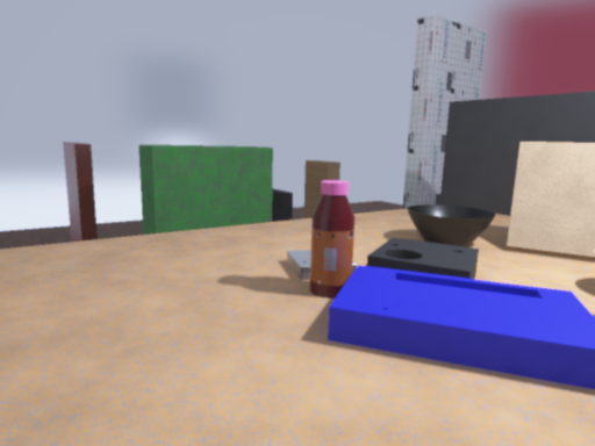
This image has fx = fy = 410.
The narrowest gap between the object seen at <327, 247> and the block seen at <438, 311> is 5 millimetres.
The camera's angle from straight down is 79°.
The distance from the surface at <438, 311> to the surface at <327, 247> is 139 millimetres.
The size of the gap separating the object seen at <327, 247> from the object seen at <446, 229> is 238 millimetres.
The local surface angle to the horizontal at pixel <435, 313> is 0°.
